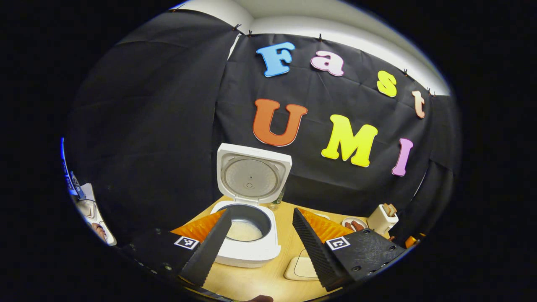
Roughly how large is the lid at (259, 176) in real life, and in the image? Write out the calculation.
Real size: about 22.0 cm
Edge pixels: (216, 169), (285, 181)
Size in pixels = sqrt((285 - 216)^2 + (181 - 169)^2) = 70 px
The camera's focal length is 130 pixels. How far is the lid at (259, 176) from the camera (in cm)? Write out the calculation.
Distance = focal length * real size / size in pixels = 130 * 22.0 / 70 = 40.9 cm
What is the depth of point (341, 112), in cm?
65.3
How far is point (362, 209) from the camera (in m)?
0.712
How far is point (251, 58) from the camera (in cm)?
65.8
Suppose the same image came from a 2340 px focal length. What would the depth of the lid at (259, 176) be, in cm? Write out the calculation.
Distance = focal length * real size / size in pixels = 2340 * 22.0 / 70 = 735.4 cm
